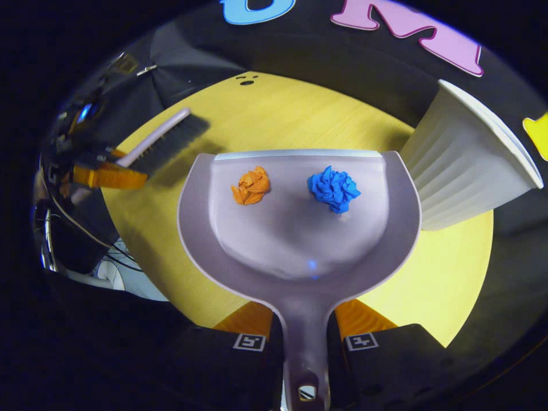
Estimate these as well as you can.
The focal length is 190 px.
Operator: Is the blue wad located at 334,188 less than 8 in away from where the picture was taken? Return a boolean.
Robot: True
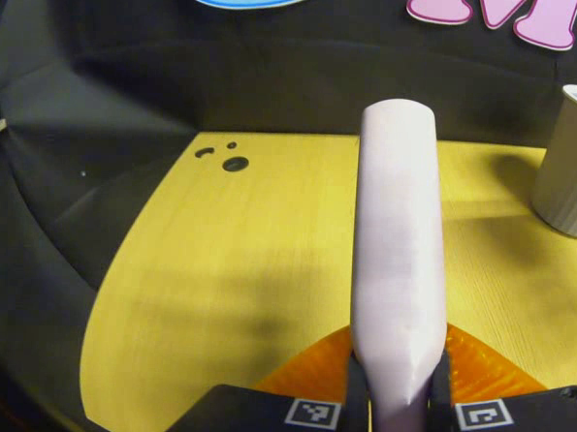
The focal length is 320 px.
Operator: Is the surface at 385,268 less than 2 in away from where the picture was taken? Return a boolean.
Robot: False
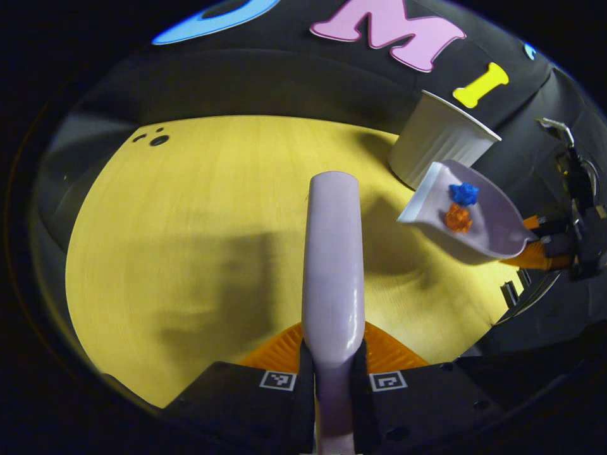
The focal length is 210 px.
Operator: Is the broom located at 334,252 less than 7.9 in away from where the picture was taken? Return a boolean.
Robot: True
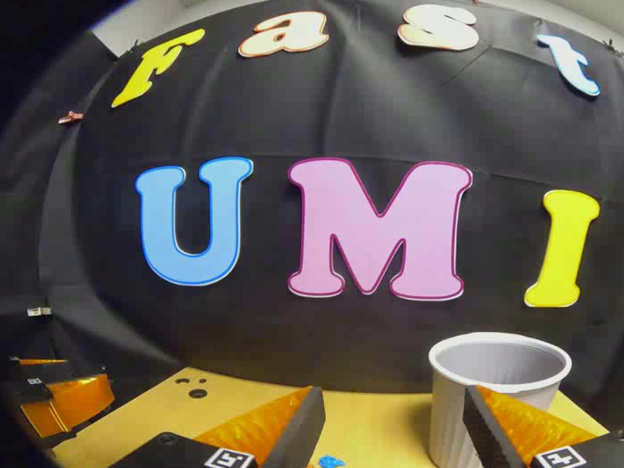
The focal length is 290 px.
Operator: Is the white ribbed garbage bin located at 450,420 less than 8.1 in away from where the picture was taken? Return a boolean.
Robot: False
